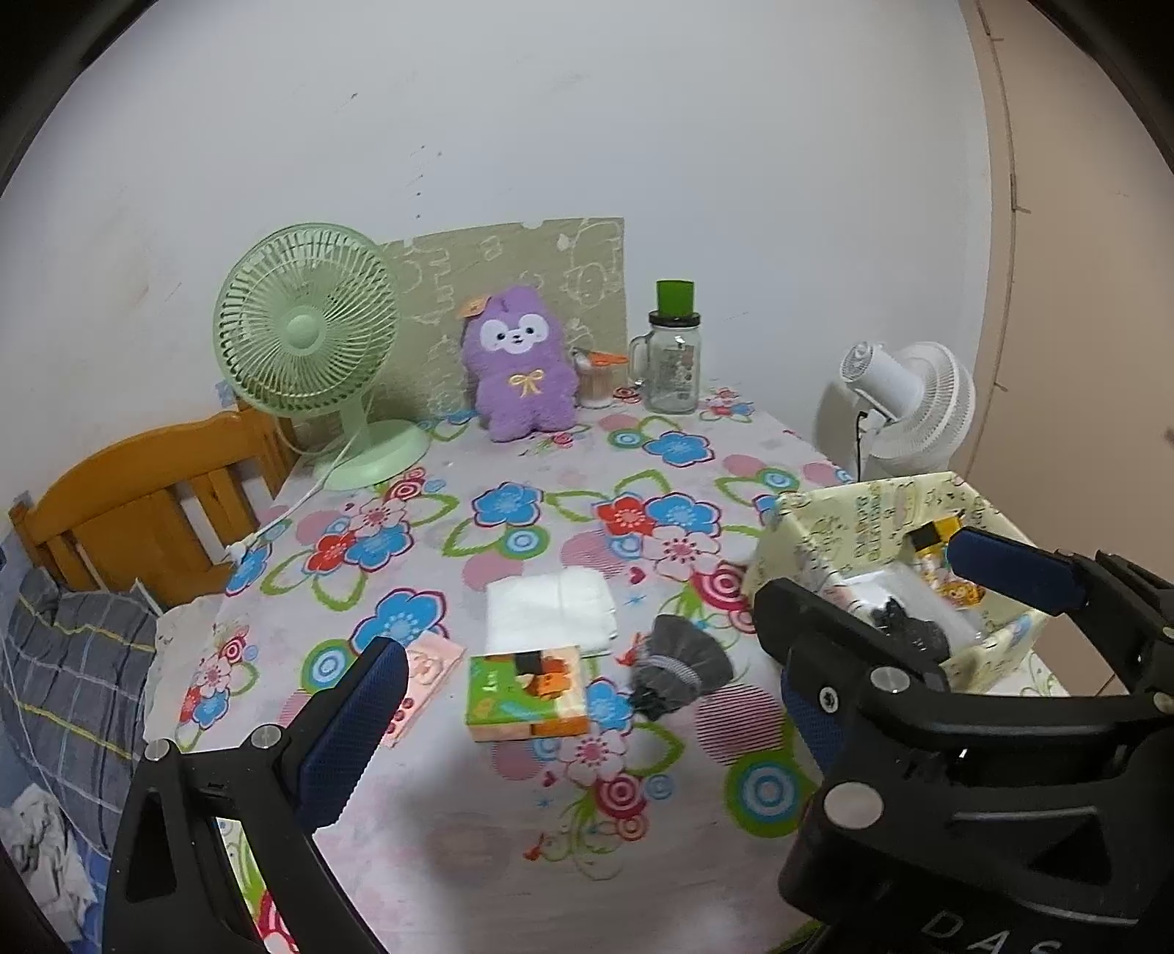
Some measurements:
**If this image were projected onto a thin translucent screen, which side of the green lid would the pink pack located at (421, 677) seem to be on, right or left, to someone standing beside the projector?**
Left.

**If this image were displayed normally, would the green desk fan show up on the left or right half?**
Left.

**To drag a selection box from the center of the green lid to the center of the green-and-orange tissue pack located at (525, 688) in top-origin pixel coordinates, would the y displacement be negative or positive?**
Positive.

**Which is nearer the right edge of the frame, the green lid or the green desk fan?**
The green lid.

**With the camera held level facing south, which way from centre lies the yellow patterned box located at (843, 515), west or east?**
West.

